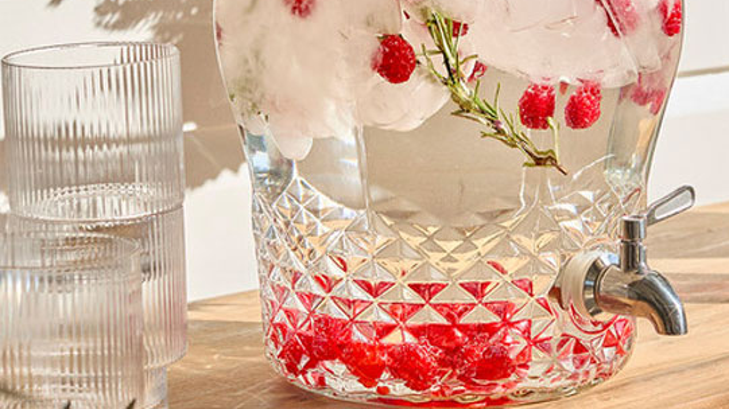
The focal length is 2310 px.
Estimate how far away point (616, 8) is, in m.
1.06
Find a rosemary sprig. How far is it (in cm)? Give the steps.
Location: (479, 104)
Opposite edges: (425, 12), (563, 174)
Apparent span = √((563 − 425)² + (174 − 12)²) = 213 px
Actual span ≈ 9.6 cm
Distance = focal length × actual span / apparent span = 2310 × 9.6 / 213 = 104.1 cm
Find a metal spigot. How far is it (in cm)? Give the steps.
Location: (628, 273)
Opposite edges: (593, 315), (694, 190)
Apparent span = √((694 − 593)² + (315 − 190)²) = 161 px
Actual span ≈ 7.3 cm
Distance = focal length × actual span / apparent span = 2310 × 7.3 / 161 = 104.7 cm
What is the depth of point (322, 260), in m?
1.08
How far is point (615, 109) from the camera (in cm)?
108.5
